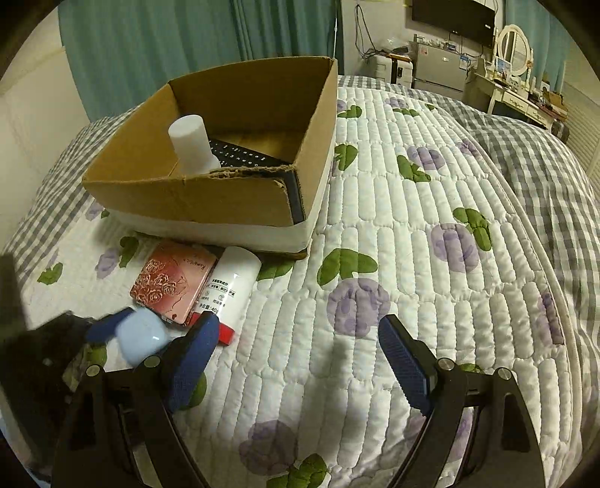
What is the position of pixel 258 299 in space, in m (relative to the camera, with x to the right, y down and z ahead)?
(-0.033, 0.039, 0.184)

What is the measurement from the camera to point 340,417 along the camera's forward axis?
120 millimetres

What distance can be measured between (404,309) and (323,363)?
0.222 feet

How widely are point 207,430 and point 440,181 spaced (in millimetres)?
308

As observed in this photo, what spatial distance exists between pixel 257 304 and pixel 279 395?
2.93 inches

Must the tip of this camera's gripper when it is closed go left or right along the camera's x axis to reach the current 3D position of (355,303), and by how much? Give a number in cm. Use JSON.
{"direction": "right", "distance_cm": 3.8}

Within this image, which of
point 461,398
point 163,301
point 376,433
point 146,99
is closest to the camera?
point 461,398

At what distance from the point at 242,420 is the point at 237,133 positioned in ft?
1.097

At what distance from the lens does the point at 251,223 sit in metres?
0.150

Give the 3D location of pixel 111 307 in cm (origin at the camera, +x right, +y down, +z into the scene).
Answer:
(-19.3, 5.7, 17.3)

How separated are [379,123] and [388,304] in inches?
9.95

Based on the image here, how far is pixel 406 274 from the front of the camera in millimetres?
162

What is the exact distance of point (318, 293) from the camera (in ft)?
0.562

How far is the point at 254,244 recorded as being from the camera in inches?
7.12

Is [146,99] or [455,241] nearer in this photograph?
[455,241]

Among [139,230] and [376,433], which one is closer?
[376,433]

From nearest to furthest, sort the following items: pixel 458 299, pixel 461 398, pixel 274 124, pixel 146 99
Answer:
pixel 461 398
pixel 458 299
pixel 274 124
pixel 146 99

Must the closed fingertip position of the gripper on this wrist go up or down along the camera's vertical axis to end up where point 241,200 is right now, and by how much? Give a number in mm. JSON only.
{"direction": "up", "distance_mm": 66}

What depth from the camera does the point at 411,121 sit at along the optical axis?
0.892 feet

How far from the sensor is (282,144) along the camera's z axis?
0.886ft

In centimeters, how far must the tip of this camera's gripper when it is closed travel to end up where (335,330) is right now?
3.7

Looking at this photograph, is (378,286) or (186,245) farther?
(186,245)

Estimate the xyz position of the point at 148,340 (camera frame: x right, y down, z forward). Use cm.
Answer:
(-12.6, 7.4, 15.3)

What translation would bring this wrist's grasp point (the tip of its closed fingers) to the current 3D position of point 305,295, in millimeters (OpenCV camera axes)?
(3, -3, 45)

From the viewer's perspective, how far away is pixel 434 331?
0.442ft

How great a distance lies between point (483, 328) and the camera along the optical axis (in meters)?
0.117

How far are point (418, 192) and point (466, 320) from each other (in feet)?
0.422
